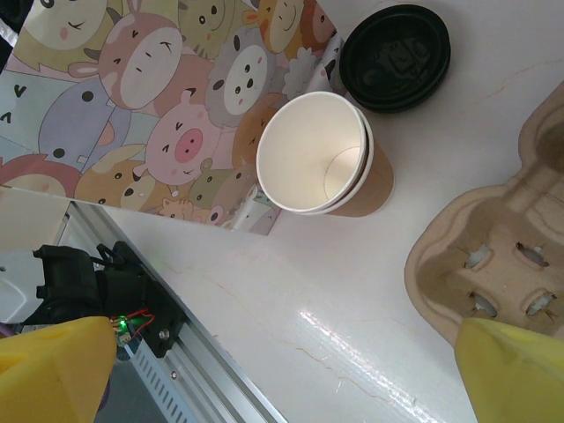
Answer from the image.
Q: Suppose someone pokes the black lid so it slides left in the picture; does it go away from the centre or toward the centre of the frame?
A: Toward the centre
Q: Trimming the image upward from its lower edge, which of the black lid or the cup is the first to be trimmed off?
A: The cup
